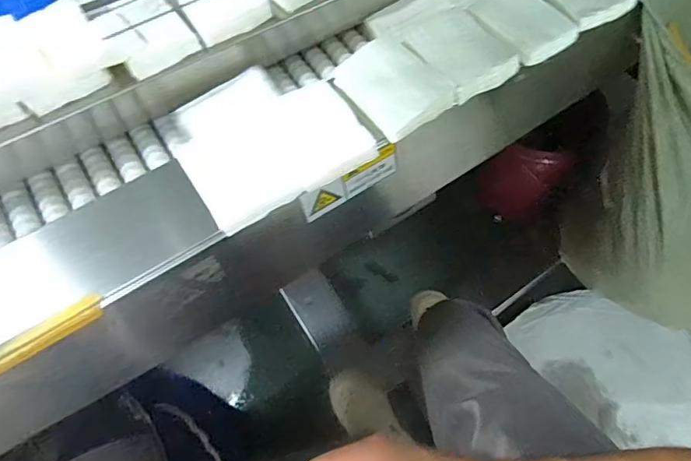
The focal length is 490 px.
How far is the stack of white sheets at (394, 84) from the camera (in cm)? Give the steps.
Edge pixels: (359, 49), (429, 121)
Physical size ~ 9.7 cm
Apparent size = sqrt((429 - 359)**2 + (121 - 49)**2) = 100 px
Distance = focal length * physical size / apparent size = 490 * 9.7 / 100 = 47.5 cm
